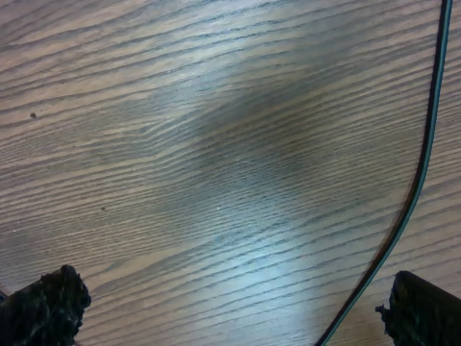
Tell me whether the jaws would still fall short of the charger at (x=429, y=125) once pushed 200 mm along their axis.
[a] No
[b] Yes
a
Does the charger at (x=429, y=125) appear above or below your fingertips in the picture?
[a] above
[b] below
a
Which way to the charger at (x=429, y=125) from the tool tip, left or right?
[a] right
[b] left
a
